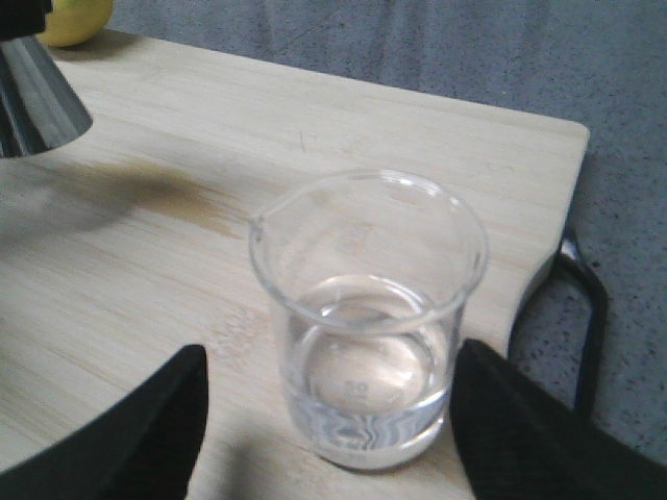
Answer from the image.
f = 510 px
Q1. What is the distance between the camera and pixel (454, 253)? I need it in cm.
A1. approx. 18.6 centimetres

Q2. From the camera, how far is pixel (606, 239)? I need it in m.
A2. approx. 0.218 metres

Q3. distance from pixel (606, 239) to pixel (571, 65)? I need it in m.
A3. approx. 0.188 metres

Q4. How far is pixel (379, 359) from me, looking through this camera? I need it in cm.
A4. approx. 15.1 centimetres

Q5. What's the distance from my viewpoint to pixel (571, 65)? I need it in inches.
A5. approx. 13.9 inches

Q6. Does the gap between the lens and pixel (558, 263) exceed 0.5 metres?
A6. no

